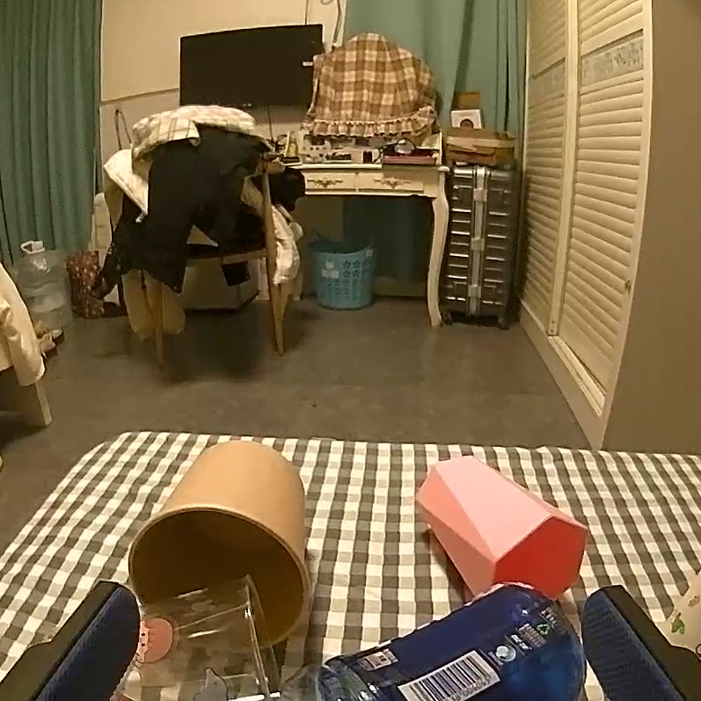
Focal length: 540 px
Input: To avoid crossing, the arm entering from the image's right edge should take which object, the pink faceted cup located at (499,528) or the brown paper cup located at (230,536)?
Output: the pink faceted cup
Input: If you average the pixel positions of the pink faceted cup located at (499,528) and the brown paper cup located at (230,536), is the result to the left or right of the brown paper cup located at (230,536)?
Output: right
